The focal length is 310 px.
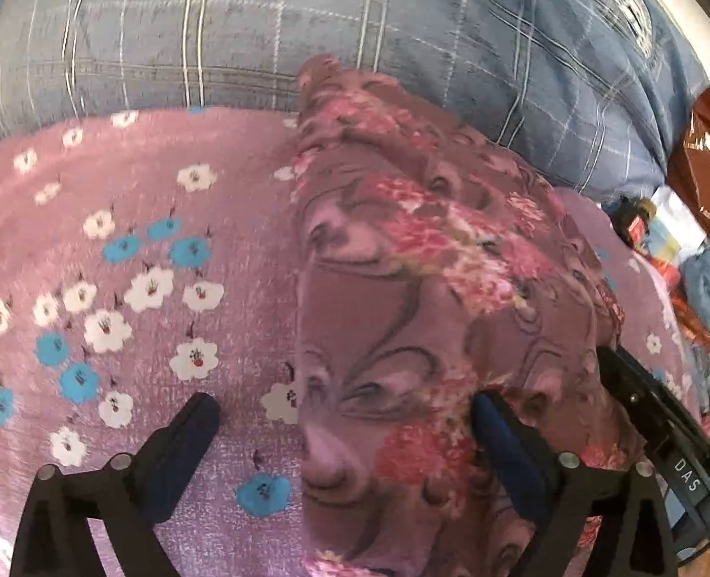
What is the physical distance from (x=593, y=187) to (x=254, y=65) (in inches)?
16.66

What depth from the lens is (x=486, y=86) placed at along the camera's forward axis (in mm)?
228

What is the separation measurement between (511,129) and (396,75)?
0.14m

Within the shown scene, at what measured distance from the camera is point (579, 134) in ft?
0.85

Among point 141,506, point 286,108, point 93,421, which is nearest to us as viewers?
point 141,506

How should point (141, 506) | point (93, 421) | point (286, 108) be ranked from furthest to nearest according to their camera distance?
point (286, 108)
point (93, 421)
point (141, 506)

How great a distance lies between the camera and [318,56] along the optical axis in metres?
0.20

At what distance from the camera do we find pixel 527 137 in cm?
26.7

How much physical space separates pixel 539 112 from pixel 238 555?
0.41m

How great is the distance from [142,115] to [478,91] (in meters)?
0.31

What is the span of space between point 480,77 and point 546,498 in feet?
1.02

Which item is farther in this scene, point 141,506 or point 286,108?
point 286,108

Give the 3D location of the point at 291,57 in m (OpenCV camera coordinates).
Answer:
(-0.050, -0.187, 0.193)

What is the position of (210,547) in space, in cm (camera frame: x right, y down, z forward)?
(-5.6, 9.9, 7.7)

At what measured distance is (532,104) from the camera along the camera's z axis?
0.784ft

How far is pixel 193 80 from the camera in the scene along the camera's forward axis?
0.18m

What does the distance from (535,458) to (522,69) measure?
1.060 ft

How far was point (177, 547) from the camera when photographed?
0.236 feet

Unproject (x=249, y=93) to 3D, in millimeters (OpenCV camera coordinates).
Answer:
(-85, -162, 207)

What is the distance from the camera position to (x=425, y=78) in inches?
8.66

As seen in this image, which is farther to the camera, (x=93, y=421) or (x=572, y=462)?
(x=93, y=421)

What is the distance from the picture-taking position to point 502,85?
22.7 cm

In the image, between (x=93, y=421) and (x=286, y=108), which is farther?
(x=286, y=108)
